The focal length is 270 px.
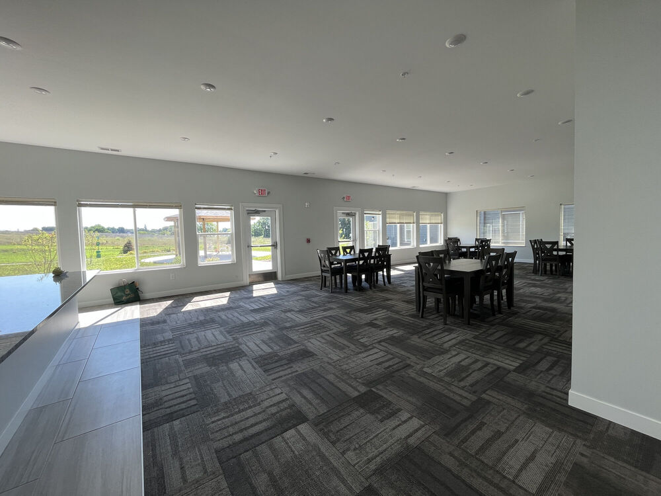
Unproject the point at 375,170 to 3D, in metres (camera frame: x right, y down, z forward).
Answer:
(1.14, -1.98, 6.94)

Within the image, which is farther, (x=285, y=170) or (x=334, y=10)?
(x=285, y=170)

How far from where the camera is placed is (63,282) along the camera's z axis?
2846 mm

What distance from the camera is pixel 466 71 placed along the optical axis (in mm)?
2619

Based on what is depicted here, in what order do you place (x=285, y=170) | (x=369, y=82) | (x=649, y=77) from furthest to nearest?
(x=285, y=170), (x=369, y=82), (x=649, y=77)

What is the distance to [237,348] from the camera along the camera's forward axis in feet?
10.1

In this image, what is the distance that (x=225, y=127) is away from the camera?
3869 millimetres

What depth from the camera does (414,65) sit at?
2.50 metres

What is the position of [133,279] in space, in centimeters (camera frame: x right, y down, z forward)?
(-390, 62, 539)

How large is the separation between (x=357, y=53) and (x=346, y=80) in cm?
42

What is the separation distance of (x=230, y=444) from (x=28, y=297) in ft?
6.61

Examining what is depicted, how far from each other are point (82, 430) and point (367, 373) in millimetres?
2139

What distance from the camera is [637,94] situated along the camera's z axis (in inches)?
62.7

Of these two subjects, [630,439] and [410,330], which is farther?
[410,330]

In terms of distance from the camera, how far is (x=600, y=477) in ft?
4.55

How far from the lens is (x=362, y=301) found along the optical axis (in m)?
4.99

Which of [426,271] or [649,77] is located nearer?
[649,77]

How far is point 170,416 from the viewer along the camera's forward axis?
1.99 m

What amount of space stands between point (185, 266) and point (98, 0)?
16.2ft

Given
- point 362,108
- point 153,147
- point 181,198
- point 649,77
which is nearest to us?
point 649,77

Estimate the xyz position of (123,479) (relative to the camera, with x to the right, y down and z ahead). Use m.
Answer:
(-1.13, 1.26, 1.48)

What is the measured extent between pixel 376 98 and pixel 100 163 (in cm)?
511

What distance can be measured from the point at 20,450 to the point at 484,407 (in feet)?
10.1
